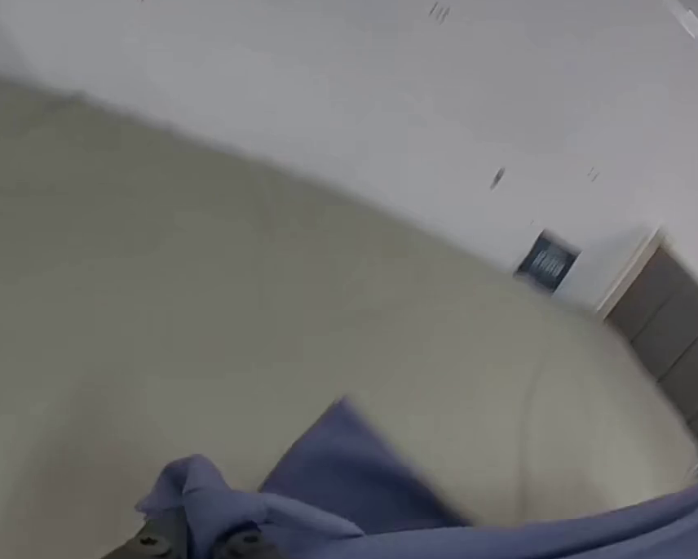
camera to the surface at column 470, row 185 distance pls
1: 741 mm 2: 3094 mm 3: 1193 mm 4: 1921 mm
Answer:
3
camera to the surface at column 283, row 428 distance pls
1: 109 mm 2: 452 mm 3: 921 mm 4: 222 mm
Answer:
2
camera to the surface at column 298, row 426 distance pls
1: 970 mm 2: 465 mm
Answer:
2
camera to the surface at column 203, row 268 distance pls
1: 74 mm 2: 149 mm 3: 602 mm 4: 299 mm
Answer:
3
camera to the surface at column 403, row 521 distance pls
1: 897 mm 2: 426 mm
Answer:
2
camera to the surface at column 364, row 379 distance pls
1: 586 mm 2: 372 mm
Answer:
1
